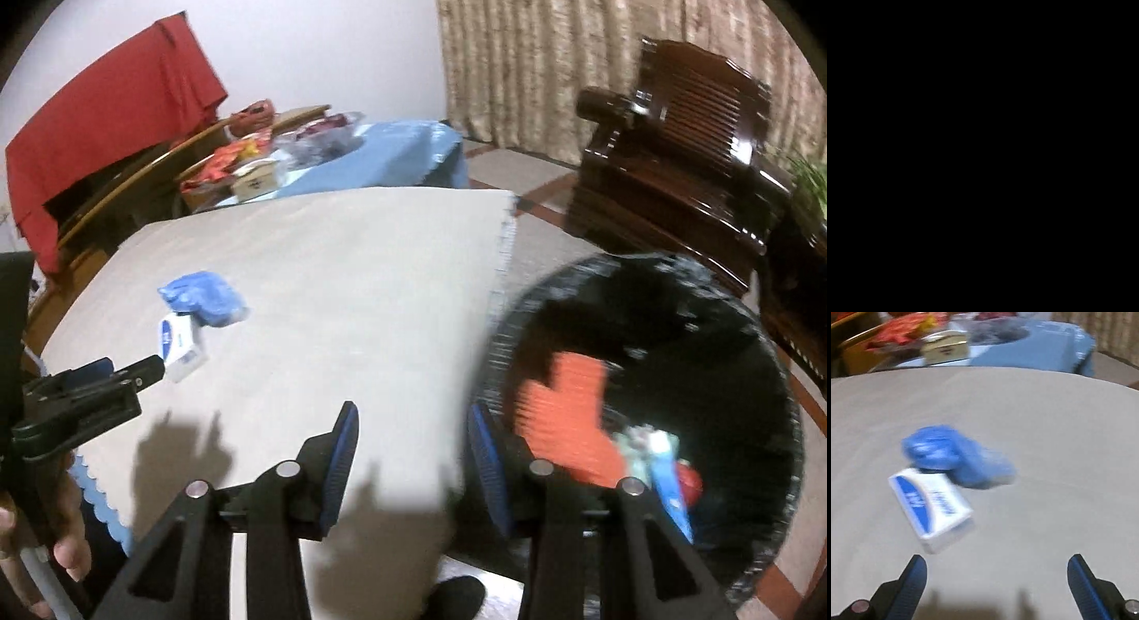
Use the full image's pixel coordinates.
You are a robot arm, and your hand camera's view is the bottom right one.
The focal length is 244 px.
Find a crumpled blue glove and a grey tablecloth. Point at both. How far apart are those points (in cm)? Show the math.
Crumpled blue glove: pixel (956, 457), depth: about 26.4 cm
Grey tablecloth: pixel (837, 461), depth: about 36.0 cm
Difference in the image plane: about 23.9 cm
Depth difference = 36.0 - 26.4 = 9.6 cm
Distance = sqrt(difference in the image plane^2 + depth difference^2) = sqrt(23.9^2 + 9.6^2) = 25.8 cm
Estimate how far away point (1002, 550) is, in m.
0.242
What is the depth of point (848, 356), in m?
0.924
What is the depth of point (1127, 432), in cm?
33.7
